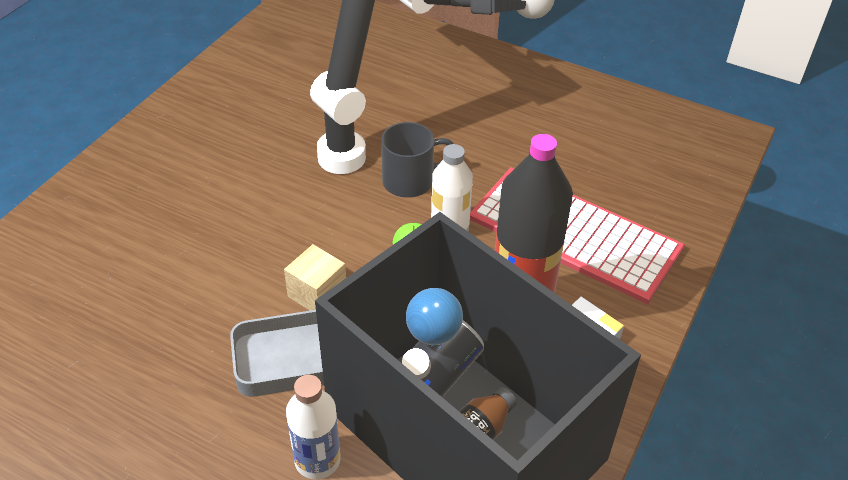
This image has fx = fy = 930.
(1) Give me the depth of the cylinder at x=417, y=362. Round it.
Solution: approx. 1.1 m
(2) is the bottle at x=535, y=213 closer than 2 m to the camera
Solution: yep
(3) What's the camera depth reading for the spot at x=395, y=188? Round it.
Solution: approx. 1.5 m
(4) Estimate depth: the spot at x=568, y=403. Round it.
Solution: approx. 1.1 m
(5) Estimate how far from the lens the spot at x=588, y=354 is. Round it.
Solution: approx. 1.0 m
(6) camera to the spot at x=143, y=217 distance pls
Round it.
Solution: approx. 1.4 m
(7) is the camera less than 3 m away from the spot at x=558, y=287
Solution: yep
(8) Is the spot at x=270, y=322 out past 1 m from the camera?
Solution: yep
